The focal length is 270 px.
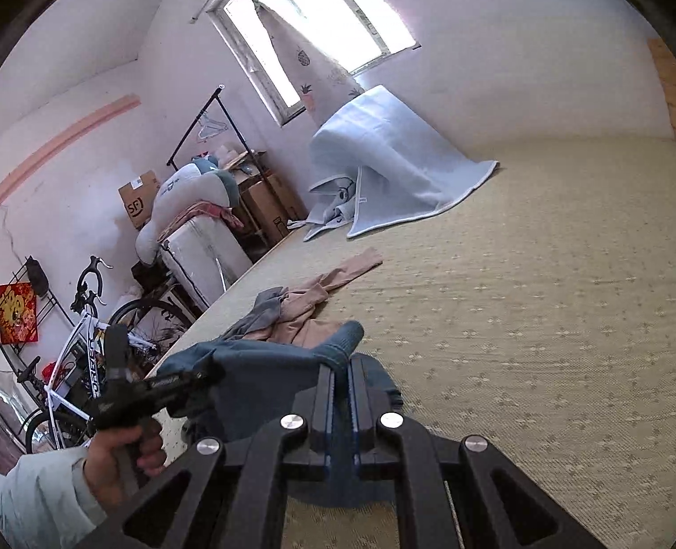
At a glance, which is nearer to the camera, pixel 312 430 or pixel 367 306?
pixel 312 430

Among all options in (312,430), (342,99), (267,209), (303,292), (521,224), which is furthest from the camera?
(267,209)

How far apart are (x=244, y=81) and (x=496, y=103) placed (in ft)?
4.69

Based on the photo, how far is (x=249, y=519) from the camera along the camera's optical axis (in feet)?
0.13

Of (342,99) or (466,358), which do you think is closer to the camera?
(466,358)

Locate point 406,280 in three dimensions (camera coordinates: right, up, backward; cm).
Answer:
(12.8, -1.0, -50.3)

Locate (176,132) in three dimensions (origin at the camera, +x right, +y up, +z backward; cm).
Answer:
(-145.4, 131.8, -193.5)

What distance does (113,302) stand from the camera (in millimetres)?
1481

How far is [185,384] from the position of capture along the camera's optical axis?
0.28 m

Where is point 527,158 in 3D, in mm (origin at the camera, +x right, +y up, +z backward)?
(658, 423, -730)

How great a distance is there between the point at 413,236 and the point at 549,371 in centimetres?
47.2

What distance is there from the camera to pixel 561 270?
1.016 feet

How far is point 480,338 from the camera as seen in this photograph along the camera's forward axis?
30.8 cm

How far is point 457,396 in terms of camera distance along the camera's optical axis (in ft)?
0.85

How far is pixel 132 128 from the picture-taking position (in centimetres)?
166.1

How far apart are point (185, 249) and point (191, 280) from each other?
0.508 feet

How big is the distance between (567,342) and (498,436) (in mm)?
138

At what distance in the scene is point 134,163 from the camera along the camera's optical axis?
1.72 m

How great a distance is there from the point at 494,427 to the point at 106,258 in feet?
7.75

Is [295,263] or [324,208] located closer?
[295,263]

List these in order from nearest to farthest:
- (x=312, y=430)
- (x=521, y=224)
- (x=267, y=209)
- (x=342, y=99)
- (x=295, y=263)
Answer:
1. (x=312, y=430)
2. (x=521, y=224)
3. (x=295, y=263)
4. (x=342, y=99)
5. (x=267, y=209)

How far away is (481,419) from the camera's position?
222 millimetres

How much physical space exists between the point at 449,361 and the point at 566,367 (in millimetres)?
149
